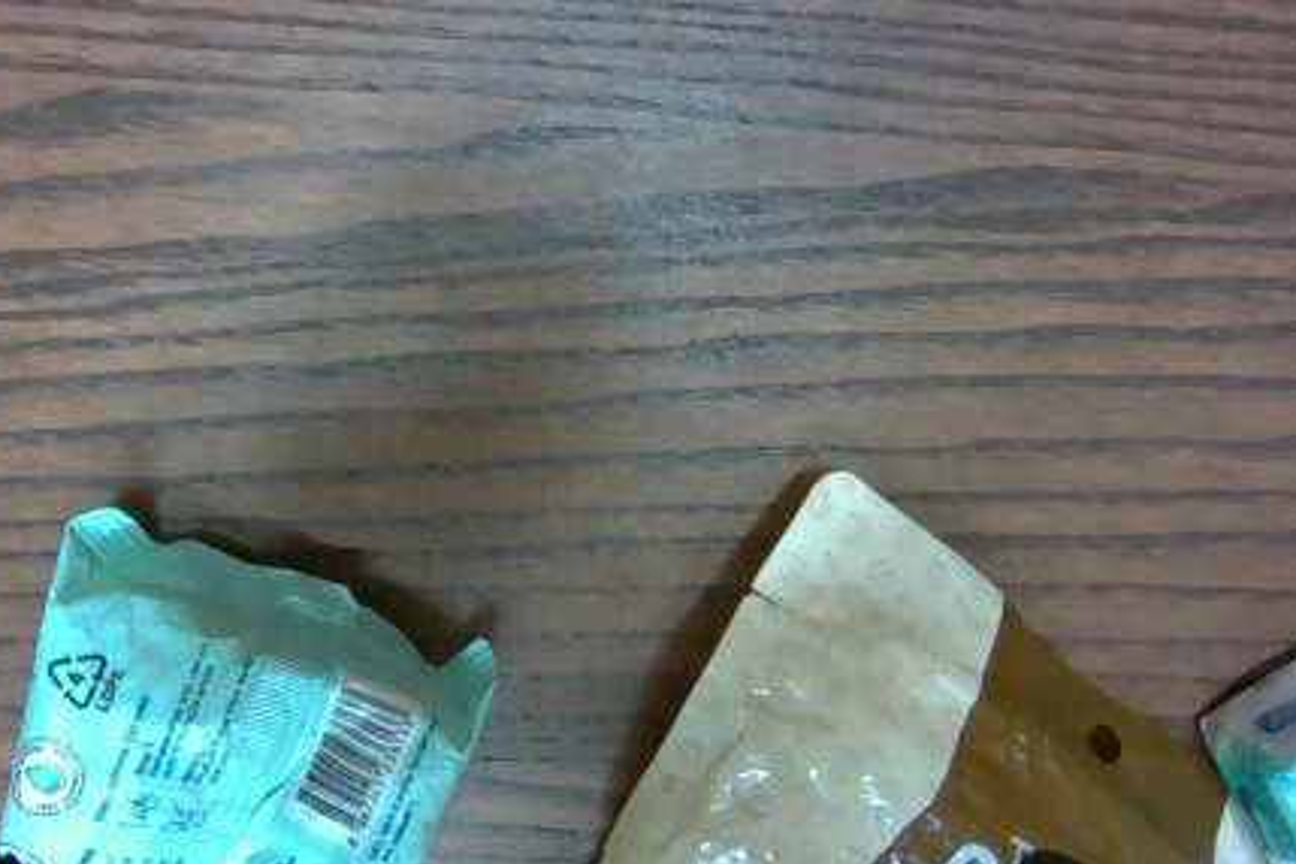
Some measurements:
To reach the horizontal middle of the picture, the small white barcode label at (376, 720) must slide right.
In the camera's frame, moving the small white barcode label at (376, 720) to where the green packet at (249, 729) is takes 21 mm left, 1 mm down and 2 mm back.
